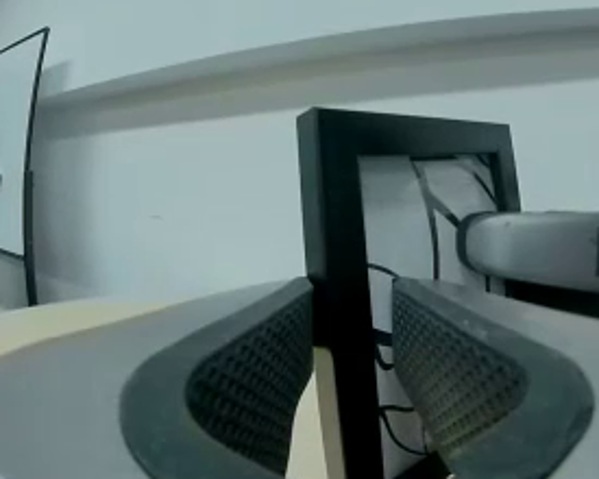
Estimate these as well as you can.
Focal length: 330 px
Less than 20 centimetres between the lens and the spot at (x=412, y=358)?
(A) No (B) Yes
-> B
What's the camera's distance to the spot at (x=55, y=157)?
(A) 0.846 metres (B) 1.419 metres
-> B
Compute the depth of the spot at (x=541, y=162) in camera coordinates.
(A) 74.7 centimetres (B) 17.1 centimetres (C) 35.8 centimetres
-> A
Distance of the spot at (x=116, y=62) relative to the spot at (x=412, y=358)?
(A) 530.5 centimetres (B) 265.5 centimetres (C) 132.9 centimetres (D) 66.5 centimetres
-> C
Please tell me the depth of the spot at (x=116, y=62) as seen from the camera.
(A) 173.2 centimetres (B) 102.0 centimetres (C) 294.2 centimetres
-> B
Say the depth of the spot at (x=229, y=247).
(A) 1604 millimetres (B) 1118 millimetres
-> B
